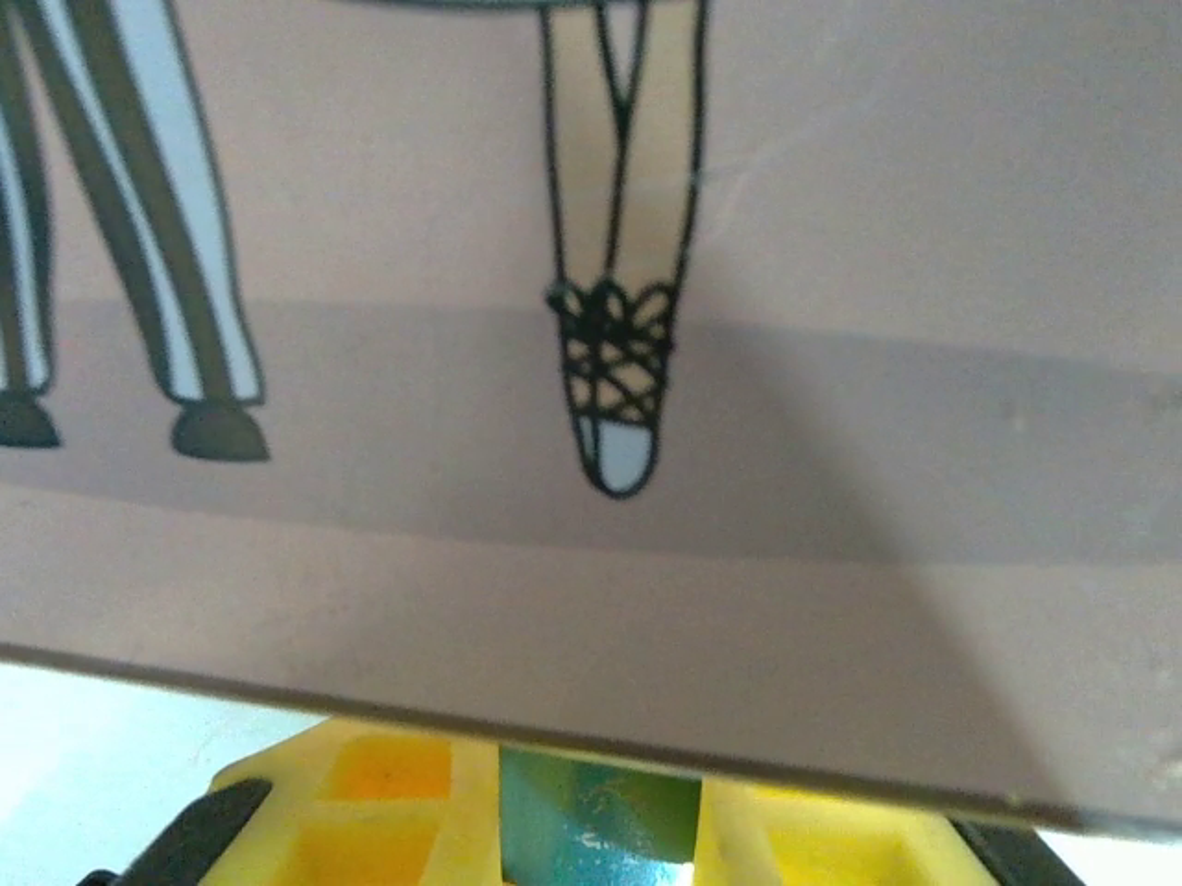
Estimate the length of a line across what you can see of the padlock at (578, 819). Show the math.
Real span ≈ 1.6 cm
Edges: (502, 816), (696, 824)
Span in the image = √((696 − 502)² + (824 − 816)²) = 194 px
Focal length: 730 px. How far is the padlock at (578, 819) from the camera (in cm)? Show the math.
Distance from the camera = focal length × real span ÷ span in the image = 730 × 1.6 ÷ 194 = 6.0 cm
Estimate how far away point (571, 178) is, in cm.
3.4
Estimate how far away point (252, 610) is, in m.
0.045
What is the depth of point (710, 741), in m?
0.043
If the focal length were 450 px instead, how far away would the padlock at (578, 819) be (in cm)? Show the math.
Distance from the camera = focal length × real span ÷ span in the image = 450 × 1.6 ÷ 194 = 3.7 cm
